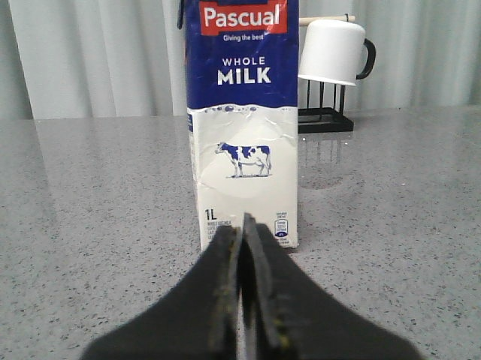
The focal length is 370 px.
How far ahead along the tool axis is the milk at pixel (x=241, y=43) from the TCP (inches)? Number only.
6.0
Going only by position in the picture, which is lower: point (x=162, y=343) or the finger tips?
point (x=162, y=343)
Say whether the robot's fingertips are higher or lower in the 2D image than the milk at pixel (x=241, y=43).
lower
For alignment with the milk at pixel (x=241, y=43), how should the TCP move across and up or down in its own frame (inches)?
0.1 to the right, 2.4 up
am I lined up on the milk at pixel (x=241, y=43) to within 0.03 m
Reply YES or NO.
NO
